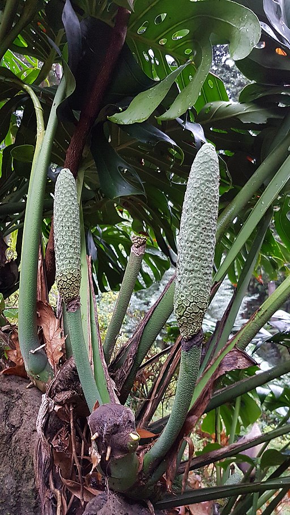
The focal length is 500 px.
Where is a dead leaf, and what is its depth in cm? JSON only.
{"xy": [203, 401], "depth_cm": 68.1}
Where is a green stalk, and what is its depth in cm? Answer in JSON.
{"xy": [34, 236], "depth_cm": 76.5}
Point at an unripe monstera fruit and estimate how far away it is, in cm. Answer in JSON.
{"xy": [197, 241], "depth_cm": 53.8}
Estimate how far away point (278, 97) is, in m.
0.910
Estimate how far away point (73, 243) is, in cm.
63.6
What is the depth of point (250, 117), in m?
0.909
